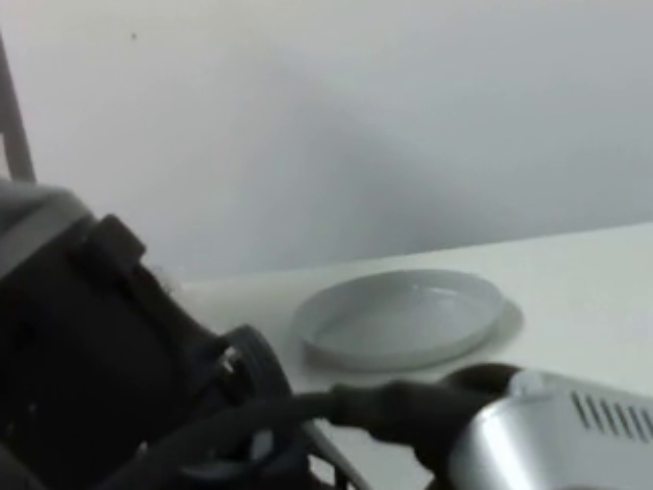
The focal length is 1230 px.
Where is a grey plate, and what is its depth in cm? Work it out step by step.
Pixel: (403, 319)
Edges: (297, 330), (502, 310)
Size in pixels = sqrt((502 - 297)^2 + (330 - 310)^2) = 206 px
Actual size: about 20.5 cm
Distance = focal length * actual size / size in pixels = 1230 * 20.5 / 206 = 122.4 cm
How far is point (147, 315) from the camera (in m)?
0.319
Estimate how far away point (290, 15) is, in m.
1.632
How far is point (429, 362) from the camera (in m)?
1.118
